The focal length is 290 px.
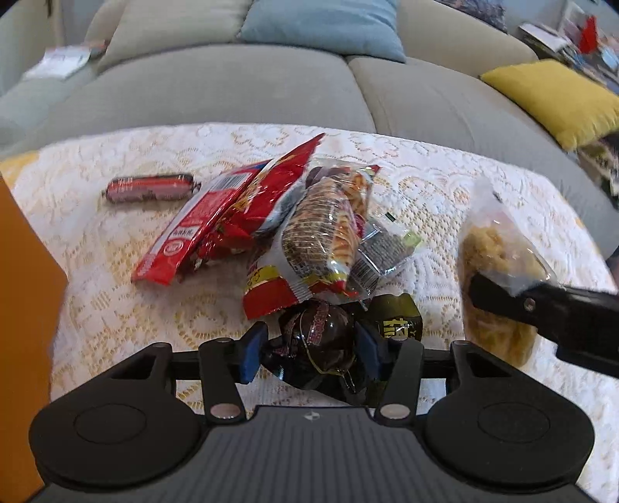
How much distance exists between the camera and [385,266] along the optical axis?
0.187 m

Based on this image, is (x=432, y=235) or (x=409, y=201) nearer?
(x=432, y=235)

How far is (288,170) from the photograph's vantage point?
0.171 metres

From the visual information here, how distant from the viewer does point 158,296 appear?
6.95 inches

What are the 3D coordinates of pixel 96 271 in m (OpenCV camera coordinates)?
(-0.167, 0.010, 0.179)

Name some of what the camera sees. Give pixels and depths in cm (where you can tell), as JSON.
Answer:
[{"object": "orange box", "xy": [27, 310]}, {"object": "noodle pack", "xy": [325, 228], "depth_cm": 14.2}, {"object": "dark packet", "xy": [315, 343], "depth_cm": 13.1}, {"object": "red bag", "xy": [217, 221]}, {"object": "sausage", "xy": [151, 189], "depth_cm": 21.6}]

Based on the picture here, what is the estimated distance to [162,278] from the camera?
0.514ft

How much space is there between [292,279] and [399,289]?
3.71 inches

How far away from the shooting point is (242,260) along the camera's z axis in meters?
0.202

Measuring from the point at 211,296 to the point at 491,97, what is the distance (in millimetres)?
848

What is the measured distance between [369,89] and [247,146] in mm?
333

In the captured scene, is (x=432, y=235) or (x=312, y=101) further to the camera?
(x=312, y=101)

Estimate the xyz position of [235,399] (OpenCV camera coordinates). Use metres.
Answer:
(-0.019, 0.035, 0.065)

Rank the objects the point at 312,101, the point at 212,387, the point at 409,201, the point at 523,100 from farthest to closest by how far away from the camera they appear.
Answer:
the point at 523,100 → the point at 312,101 → the point at 409,201 → the point at 212,387

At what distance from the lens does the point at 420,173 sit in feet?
0.988

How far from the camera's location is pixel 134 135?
11.63 inches

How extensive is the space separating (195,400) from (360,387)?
0.299 feet

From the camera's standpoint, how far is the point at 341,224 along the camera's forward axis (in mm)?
143
